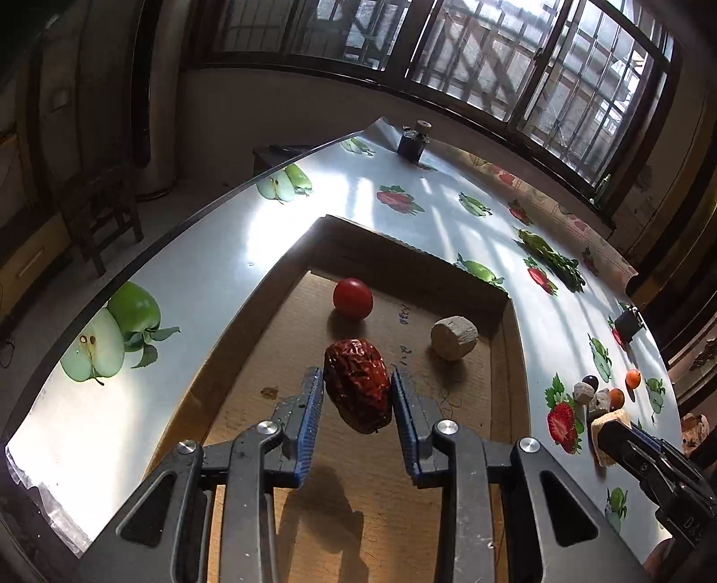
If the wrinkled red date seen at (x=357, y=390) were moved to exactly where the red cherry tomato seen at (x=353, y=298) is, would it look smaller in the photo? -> yes
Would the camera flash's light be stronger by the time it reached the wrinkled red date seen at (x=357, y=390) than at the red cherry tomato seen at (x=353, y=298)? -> yes
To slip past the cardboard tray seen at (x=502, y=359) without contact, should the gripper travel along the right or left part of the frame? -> left
